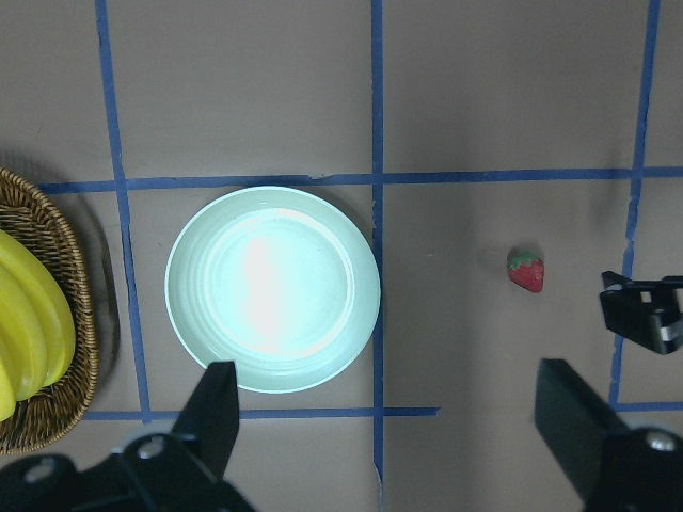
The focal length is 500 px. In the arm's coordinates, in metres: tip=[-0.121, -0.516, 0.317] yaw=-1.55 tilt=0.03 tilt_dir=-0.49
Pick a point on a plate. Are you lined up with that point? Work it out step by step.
Plate: at (271, 285)
Spot straight below the gripper: (365, 237)
Offset right in the image ≈ -0.090 m
Offset up in the image ≈ -0.047 m
Image right, in the arm's axes = (cos(yaw), sin(yaw)) = (cos(-1.55), sin(-1.55)) = (0.021, -1.000)
Image up, in the arm's axes = (-sin(yaw), cos(yaw)) = (1.000, 0.021)
Move = offset right * image right + offset up * image up = -0.090 * (0.021, -1.000) + (-0.047) * (1.000, 0.021) = (-0.049, 0.089) m
Target = tip + move = (-0.121, -0.516) + (-0.049, 0.089) = (-0.170, -0.427) m
Distance to move = sqrt((-0.049)^2 + 0.089^2) = 0.102 m
Lined up (within 0.02 m)? 0.102 >= 0.02, so no
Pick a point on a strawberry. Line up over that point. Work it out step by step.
Strawberry: at (525, 267)
Spot straight below the gripper: (365, 237)
Offset right in the image ≈ 0.144 m
Offset up in the image ≈ -0.029 m
Image right, in the arm's axes = (cos(yaw), sin(yaw)) = (cos(-1.55), sin(-1.55)) = (0.021, -1.000)
Image up, in the arm's axes = (-sin(yaw), cos(yaw)) = (1.000, 0.021)
Move = offset right * image right + offset up * image up = 0.144 * (0.021, -1.000) + (-0.029) * (1.000, 0.021) = (-0.026, -0.145) m
Target = tip + move = (-0.121, -0.516) + (-0.026, -0.145) = (-0.147, -0.661) m
Distance to move = sqrt((-0.026)^2 + (-0.145)^2) = 0.147 m
Lined up to begin with (within 0.02 m)? 0.147 >= 0.02, so no
